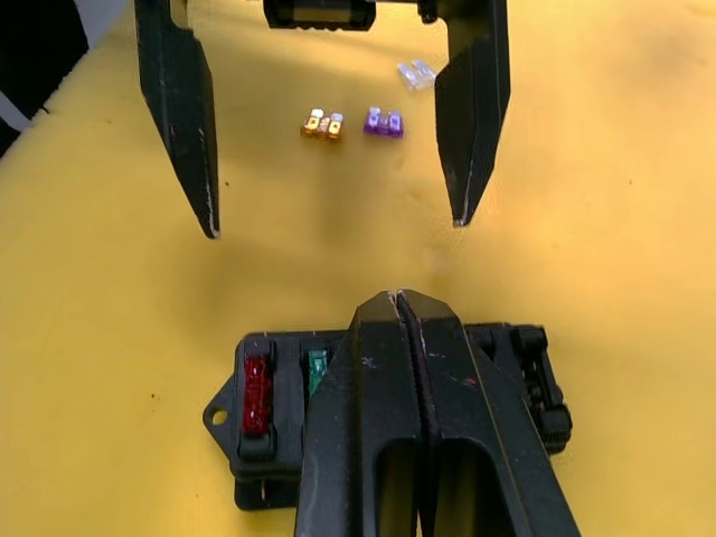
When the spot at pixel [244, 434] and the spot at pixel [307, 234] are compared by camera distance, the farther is the spot at pixel [307, 234].
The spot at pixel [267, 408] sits five inches from the camera.
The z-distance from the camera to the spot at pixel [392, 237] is seven inches.
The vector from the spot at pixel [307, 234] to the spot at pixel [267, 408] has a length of three inches.
